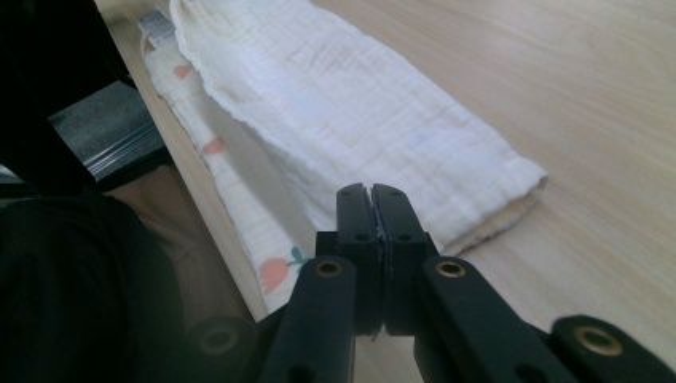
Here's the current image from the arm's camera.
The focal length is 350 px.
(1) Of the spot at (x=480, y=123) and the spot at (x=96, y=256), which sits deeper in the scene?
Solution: spot at (x=96, y=256)
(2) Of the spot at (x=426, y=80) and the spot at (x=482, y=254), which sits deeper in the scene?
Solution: spot at (x=426, y=80)
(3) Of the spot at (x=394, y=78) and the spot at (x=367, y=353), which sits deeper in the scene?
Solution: spot at (x=394, y=78)
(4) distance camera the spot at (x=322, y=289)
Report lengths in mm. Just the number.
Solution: 64
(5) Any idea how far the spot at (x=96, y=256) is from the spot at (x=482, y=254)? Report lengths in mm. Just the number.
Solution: 248
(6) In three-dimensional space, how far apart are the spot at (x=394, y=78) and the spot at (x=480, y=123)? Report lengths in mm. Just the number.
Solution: 55
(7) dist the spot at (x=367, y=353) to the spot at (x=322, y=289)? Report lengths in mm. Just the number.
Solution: 88
